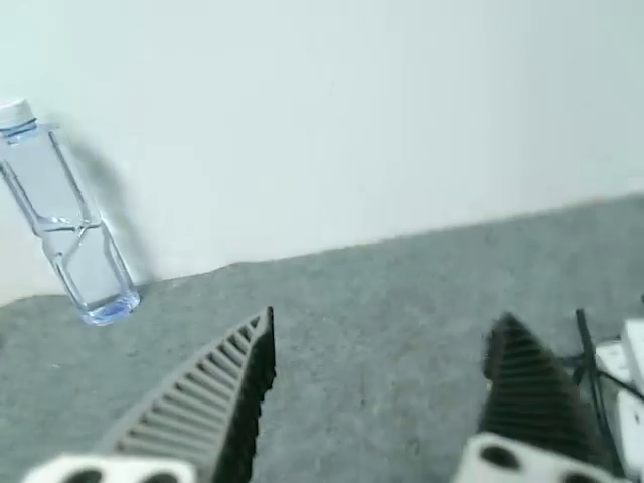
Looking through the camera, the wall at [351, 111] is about 0.466 meters away.
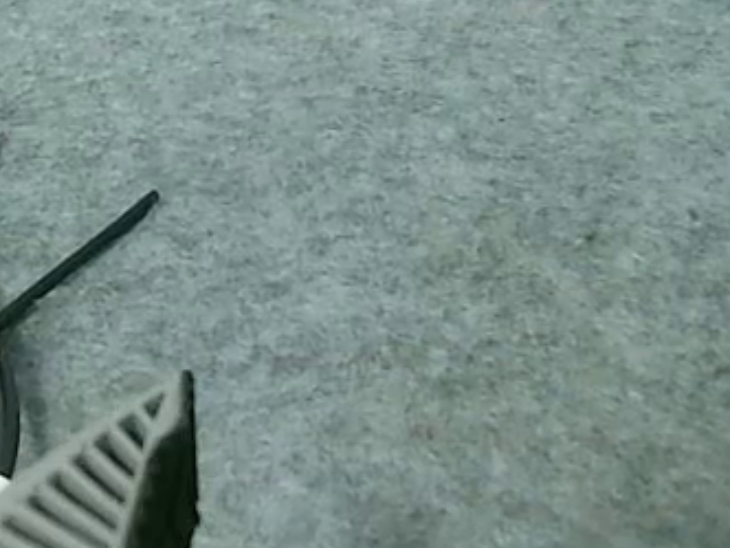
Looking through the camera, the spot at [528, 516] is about 0.220 meters away.
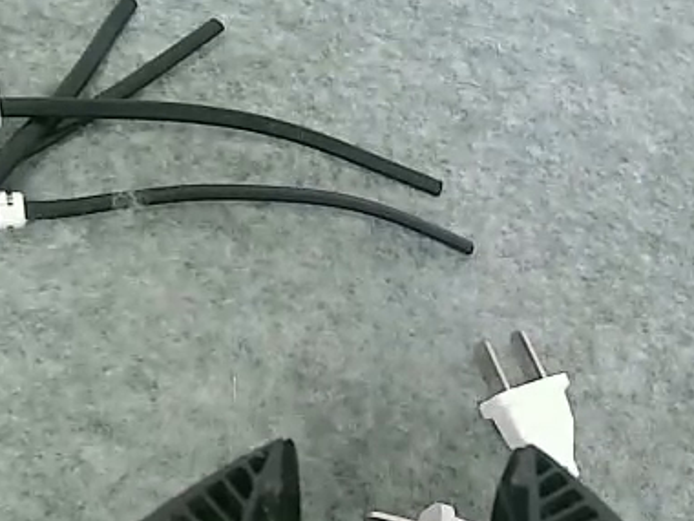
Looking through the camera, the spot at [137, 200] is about 0.223 meters away.
